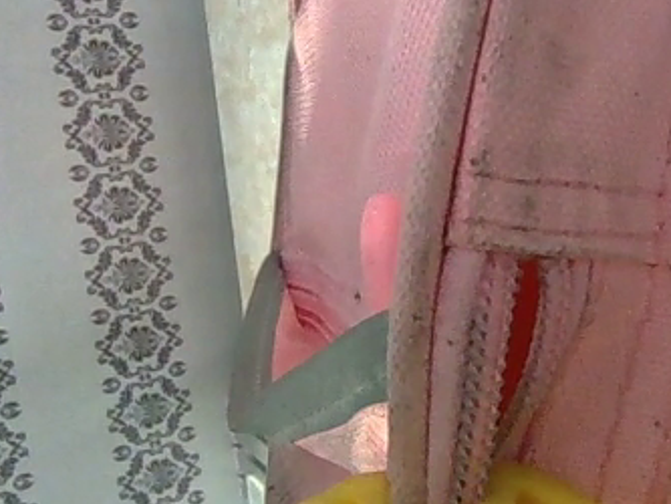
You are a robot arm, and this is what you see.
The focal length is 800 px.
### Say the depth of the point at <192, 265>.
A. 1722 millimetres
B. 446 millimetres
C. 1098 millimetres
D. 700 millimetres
D

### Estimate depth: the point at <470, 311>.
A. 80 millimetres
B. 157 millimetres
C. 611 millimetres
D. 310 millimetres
A

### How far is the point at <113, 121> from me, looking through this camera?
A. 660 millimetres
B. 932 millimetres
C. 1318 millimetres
A

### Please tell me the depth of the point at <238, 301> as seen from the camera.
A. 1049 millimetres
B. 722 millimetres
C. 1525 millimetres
B

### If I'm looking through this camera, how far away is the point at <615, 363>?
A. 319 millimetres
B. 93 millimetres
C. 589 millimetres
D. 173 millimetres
B

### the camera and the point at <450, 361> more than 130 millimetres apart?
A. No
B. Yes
A

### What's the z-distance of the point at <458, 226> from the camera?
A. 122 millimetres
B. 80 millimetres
B

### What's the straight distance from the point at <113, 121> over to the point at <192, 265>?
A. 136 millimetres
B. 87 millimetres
A

